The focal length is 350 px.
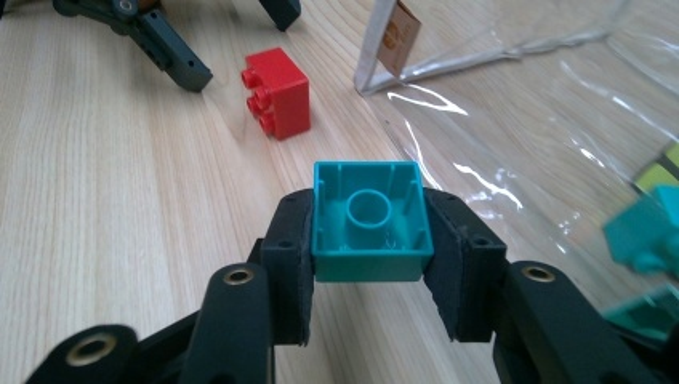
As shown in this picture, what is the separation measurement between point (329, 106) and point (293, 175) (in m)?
0.05

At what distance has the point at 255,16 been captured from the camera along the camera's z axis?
0.827 ft

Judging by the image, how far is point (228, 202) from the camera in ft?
0.51

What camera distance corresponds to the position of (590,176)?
0.17 metres

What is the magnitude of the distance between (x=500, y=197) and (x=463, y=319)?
4.15 inches

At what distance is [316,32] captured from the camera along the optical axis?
0.24m

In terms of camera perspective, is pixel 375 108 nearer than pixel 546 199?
No

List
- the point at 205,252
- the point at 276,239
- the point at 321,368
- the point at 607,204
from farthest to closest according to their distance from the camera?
1. the point at 607,204
2. the point at 205,252
3. the point at 321,368
4. the point at 276,239

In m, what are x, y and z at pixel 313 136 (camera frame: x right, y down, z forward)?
(-0.013, -0.029, 0.182)

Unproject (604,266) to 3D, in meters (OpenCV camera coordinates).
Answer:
(0.111, 0.031, 0.144)

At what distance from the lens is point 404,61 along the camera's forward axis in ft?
0.54

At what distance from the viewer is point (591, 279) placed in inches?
5.53

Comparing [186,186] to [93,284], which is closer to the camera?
[93,284]

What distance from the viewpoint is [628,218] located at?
142mm

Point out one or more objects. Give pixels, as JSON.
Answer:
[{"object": "clear plastic bag", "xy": [513, 104]}]

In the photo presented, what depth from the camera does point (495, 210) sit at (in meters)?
0.16

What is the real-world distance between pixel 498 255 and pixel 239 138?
144 mm
